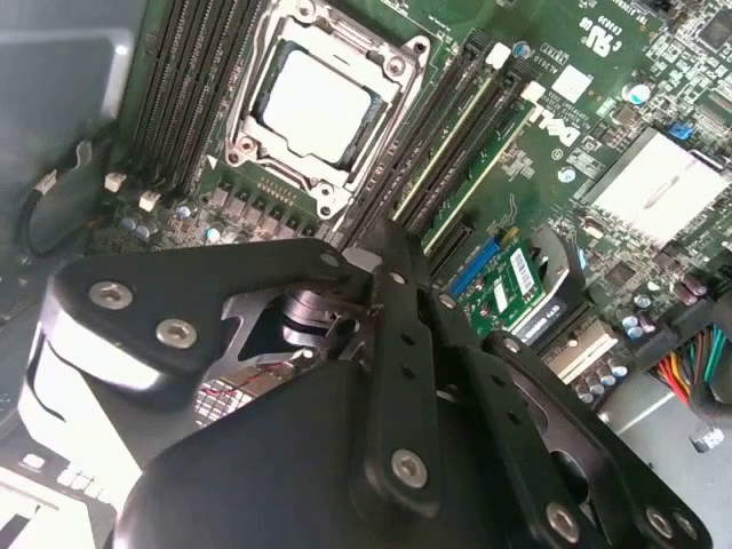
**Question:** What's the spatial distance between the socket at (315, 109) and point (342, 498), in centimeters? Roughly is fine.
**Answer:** 19 cm

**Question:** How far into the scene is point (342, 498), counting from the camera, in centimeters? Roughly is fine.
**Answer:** 6 cm

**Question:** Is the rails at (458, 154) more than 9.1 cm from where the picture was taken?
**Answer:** yes

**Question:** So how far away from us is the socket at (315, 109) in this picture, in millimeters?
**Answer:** 215 mm

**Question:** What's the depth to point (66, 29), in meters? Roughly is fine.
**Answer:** 0.17 m

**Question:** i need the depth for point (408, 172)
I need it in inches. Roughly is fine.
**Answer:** 9 in

